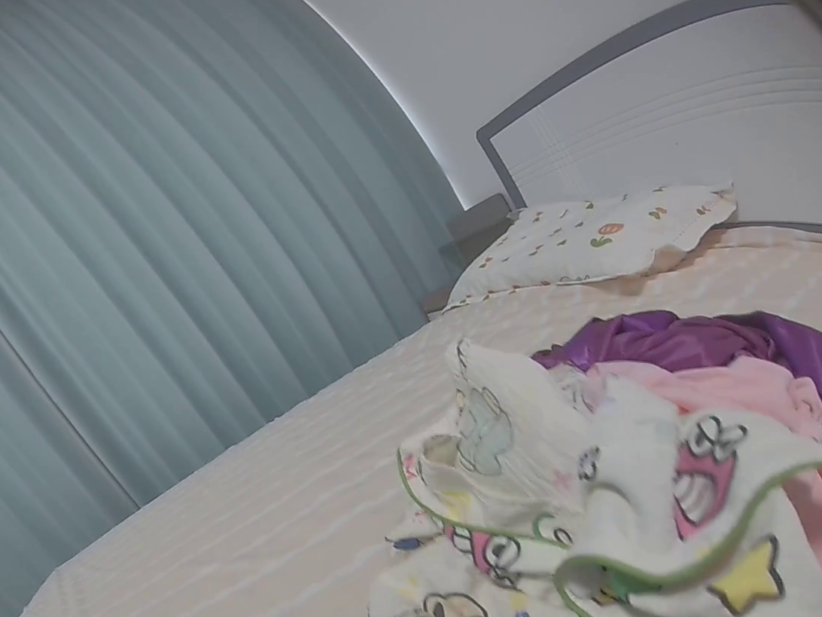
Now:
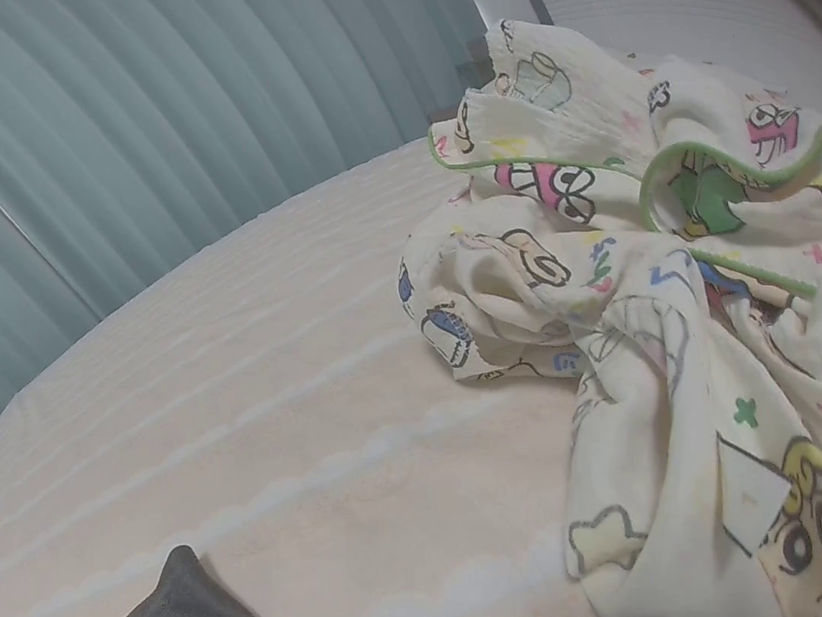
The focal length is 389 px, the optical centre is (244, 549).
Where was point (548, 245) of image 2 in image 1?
[483, 600]
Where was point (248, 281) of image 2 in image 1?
[263, 514]
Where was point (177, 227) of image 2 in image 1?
[205, 421]
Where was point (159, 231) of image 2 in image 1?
[189, 425]
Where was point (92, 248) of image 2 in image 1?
[130, 437]
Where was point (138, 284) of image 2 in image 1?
[171, 471]
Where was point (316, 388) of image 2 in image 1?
out of view
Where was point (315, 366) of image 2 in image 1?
out of view
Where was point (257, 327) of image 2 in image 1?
[268, 581]
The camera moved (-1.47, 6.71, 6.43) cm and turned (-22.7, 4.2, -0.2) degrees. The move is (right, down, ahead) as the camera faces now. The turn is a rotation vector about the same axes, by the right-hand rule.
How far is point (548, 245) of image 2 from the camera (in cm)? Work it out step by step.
Same point in image 1: (483, 600)
Lens distortion: too large to triangulate
Estimated depth ≈ 9.0 cm
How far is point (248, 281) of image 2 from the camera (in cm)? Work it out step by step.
Same point in image 1: (263, 514)
Lens distortion: too large to triangulate
Estimated depth ≈ 40.3 cm
